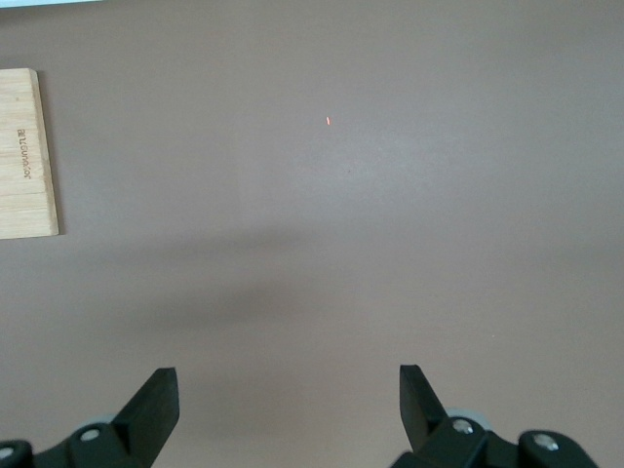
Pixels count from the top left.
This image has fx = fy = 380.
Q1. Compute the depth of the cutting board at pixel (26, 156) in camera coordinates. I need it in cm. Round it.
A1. Roughly 54 centimetres.

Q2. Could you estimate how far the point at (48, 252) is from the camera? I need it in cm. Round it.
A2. I'd say 57 centimetres.

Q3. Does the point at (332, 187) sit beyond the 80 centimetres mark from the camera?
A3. no

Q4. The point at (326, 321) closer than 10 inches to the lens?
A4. no

